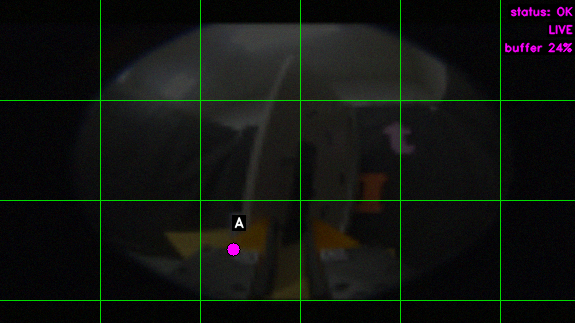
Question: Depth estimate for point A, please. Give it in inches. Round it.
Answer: ~3 inches

